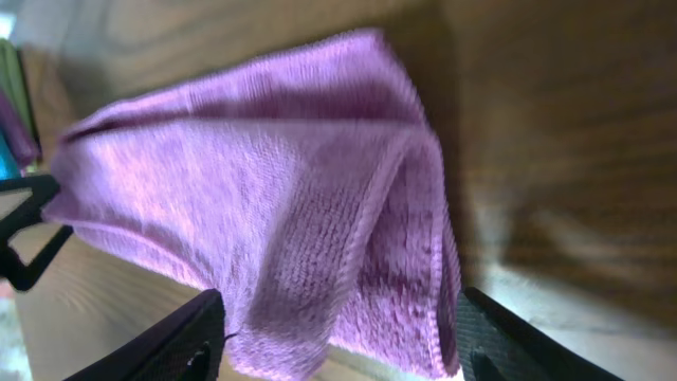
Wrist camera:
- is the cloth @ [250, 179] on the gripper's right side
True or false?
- false
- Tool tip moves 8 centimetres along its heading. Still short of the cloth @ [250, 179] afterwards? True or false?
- false
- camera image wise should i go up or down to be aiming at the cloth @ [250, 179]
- up
